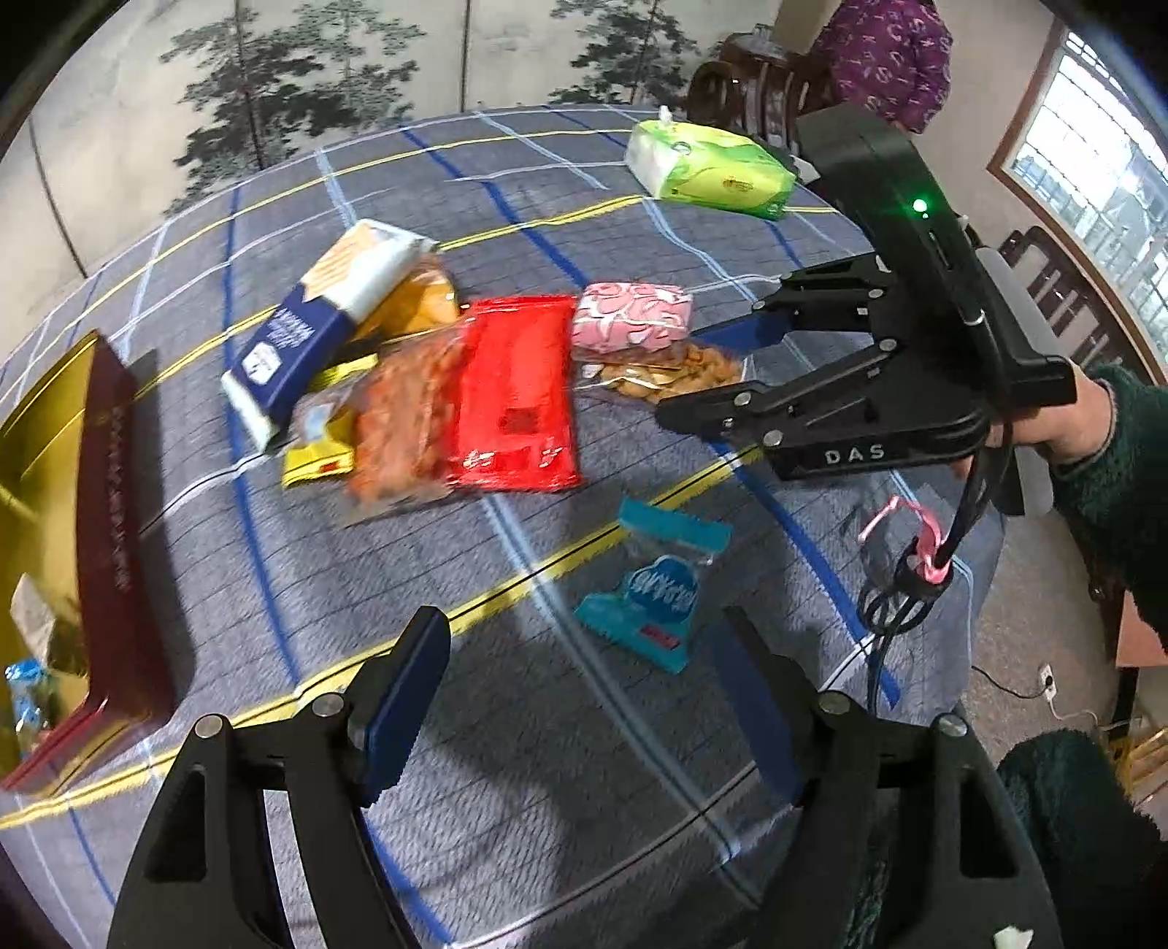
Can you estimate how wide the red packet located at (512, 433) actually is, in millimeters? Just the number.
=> 47
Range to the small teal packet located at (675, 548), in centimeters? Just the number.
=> 15.7
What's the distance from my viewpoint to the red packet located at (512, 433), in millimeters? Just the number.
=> 176
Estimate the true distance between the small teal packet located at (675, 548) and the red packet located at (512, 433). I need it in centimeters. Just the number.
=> 7.7
